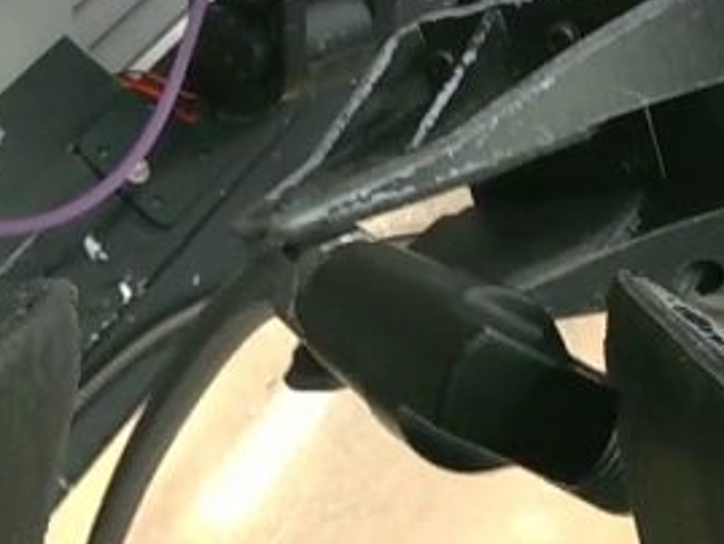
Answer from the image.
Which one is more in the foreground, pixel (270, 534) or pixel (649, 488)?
pixel (649, 488)
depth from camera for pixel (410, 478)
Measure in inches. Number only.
24.1
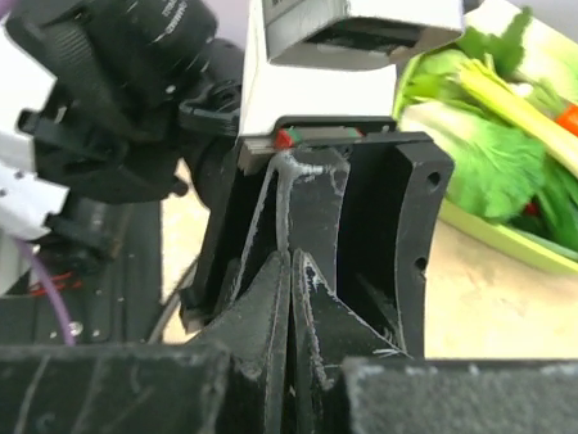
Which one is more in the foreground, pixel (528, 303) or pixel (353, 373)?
pixel (353, 373)
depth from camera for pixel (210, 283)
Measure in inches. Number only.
7.4
